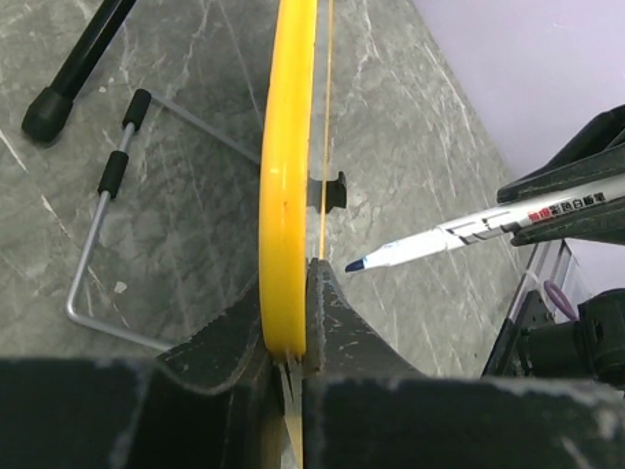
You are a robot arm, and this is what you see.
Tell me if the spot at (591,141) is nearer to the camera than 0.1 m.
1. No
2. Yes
1. No
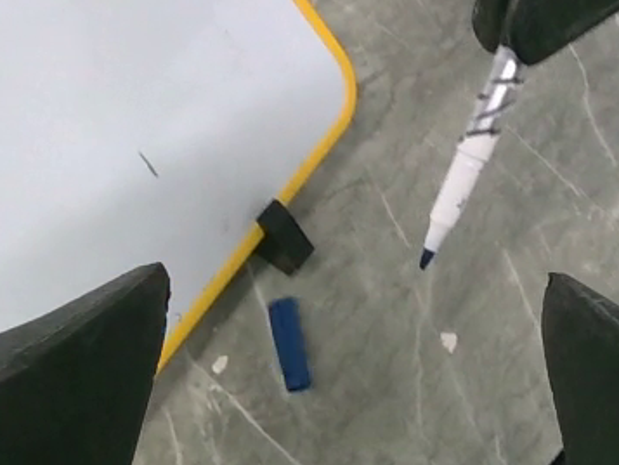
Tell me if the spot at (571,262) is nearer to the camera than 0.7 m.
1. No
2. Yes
2. Yes
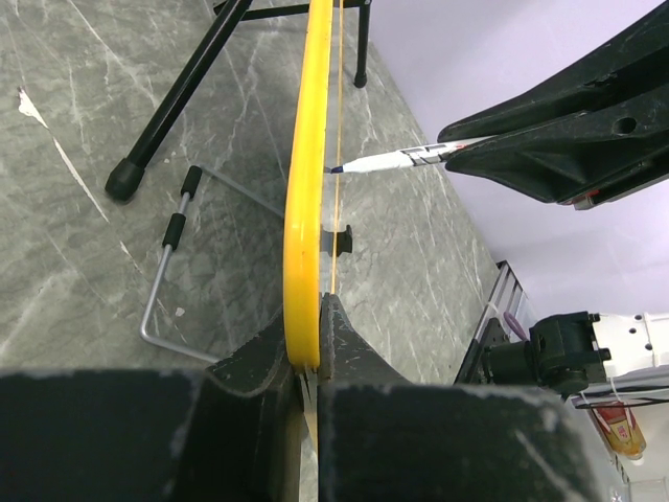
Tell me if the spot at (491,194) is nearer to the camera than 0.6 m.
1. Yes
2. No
2. No
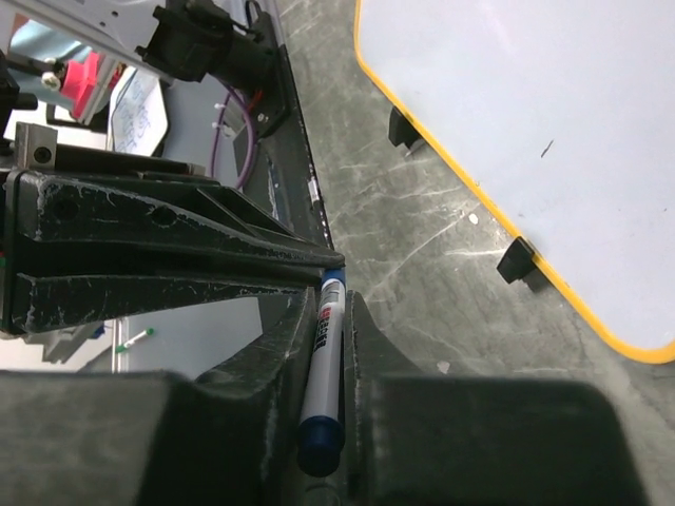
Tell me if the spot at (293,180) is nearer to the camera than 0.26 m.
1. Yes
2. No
2. No
